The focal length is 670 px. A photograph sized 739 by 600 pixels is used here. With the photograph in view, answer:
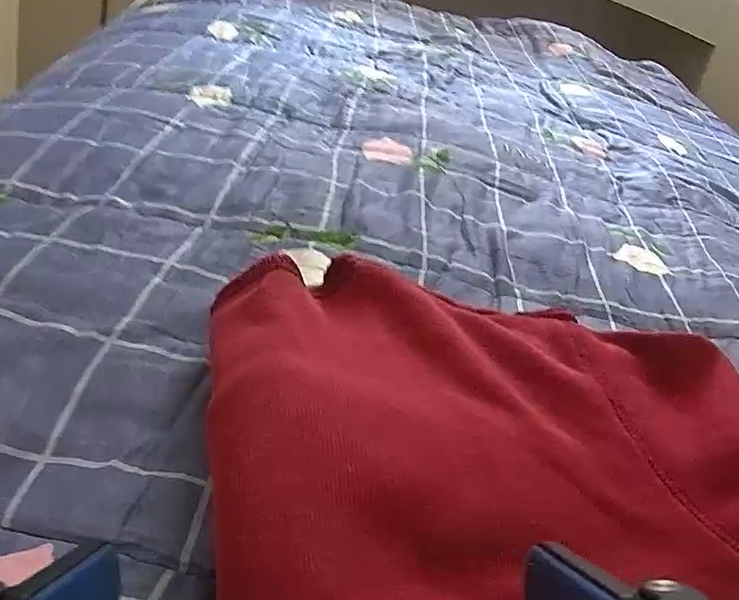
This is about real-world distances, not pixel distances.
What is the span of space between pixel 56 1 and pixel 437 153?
1525 millimetres

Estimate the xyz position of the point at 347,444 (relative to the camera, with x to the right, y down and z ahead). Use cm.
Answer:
(-0.6, 4.4, 19.8)

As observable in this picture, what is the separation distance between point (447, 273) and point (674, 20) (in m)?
1.59

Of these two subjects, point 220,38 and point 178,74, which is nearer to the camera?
point 178,74

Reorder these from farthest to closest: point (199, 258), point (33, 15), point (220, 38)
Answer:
point (33, 15) → point (220, 38) → point (199, 258)

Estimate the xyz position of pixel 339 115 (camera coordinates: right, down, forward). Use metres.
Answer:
(-0.025, -0.166, 0.580)

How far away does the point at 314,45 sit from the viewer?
0.78m

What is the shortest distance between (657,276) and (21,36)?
5.916ft

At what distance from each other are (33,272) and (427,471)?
0.22m

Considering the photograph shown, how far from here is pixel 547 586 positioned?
0.408 feet

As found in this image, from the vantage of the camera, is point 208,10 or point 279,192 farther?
point 208,10

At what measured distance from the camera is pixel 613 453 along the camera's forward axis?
0.775ft

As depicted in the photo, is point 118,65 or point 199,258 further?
point 118,65

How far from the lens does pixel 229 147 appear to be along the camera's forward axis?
0.47m

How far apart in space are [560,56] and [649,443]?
95.2cm

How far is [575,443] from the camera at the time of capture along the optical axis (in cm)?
23.8

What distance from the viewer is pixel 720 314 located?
448 mm

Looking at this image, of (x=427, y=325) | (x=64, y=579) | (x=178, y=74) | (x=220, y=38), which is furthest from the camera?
(x=220, y=38)

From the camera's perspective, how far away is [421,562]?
17.9 centimetres

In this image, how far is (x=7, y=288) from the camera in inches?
11.31

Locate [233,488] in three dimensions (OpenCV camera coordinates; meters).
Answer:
(-0.039, 0.054, 0.182)

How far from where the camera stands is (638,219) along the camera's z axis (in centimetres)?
56.8

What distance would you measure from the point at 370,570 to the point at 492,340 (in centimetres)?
13.7
